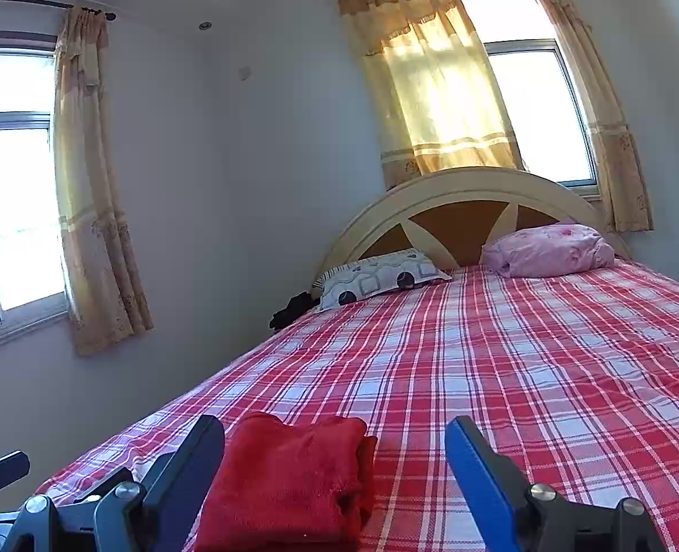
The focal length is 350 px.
Camera-to-spot at pixel [101, 350] range?
A: 4.17 m
B: 2.26 m
C: 1.22 m
D: 7.69 m

C: 1.22 m

What's the camera's distance to the spot at pixel [172, 59]?
A: 1.95 m
B: 3.67 m

A: 1.95 m

How far away does the spot at pixel [442, 194] sit from the point where this was shot?
A: 0.64 m
B: 1.86 m
C: 1.09 m
D: 0.37 m

B: 1.86 m

What is the depth value of the spot at pixel [488, 230]?
A: 3.67 m
B: 15.41 m
C: 1.79 m
D: 7.52 m

C: 1.79 m

how far away is the spot at pixel [367, 276] from the camera in this shot
A: 1.59 m
B: 0.81 m

A: 1.59 m

In this picture, how far from the camera is the spot at pixel [430, 448]?
A: 0.42 m
B: 0.23 m
C: 0.77 m

A: 0.42 m

If you stretched a string from the spot at pixel [101, 350] straight to the spot at pixel [367, 276], how long would it be?
A: 2.45 m
B: 0.62 m
C: 1.24 m
D: 4.85 m

C: 1.24 m

